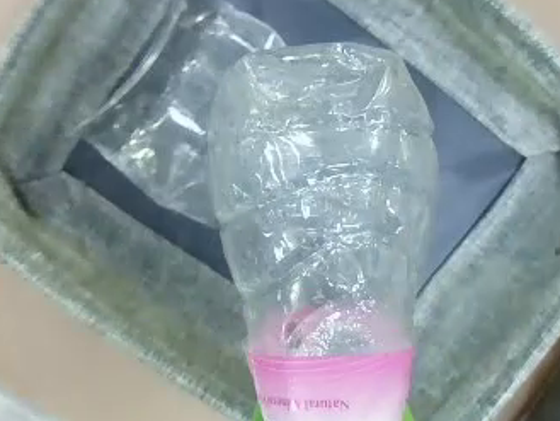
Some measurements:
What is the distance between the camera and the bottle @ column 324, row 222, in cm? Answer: 11.1 centimeters.
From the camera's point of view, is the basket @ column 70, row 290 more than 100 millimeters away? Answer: Yes.
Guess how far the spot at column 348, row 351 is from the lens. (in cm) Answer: 10.6 centimeters.
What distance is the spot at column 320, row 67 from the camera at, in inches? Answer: 4.6 inches.
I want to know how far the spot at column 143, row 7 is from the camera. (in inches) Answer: 12.3 inches.
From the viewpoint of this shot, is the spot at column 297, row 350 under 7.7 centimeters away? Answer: No.
